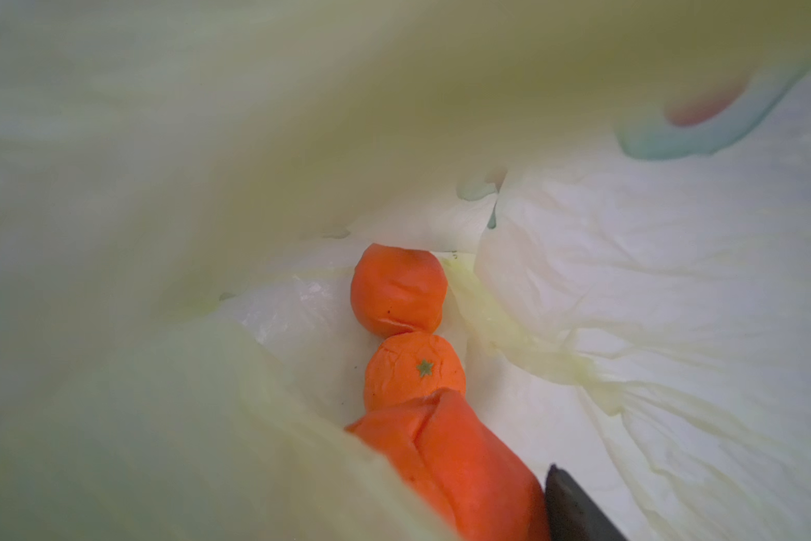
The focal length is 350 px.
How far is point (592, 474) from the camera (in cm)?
22.2
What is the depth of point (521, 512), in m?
0.08
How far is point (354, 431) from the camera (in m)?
0.09
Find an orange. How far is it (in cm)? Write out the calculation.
Location: (401, 281)
Edge pixels: (351, 286), (444, 300)
Size in the image = sqrt((444 - 351)^2 + (300 - 286)^2) = 94 px
Physical size: about 5.9 cm
Depth = focal length * physical size / size in the image = 350 * 5.9 / 94 = 22.0 cm
